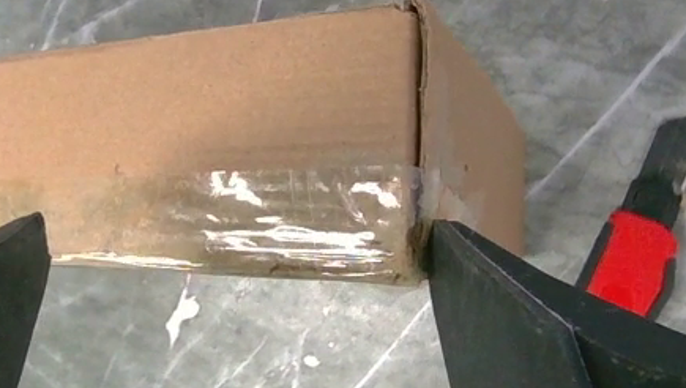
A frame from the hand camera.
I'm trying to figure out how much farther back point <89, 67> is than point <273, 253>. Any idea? 25 mm
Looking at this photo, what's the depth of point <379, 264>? 144 mm
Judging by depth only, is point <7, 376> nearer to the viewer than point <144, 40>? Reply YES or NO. YES
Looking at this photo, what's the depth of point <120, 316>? 412 mm
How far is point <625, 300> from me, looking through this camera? 293 mm
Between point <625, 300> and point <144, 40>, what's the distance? 220 mm
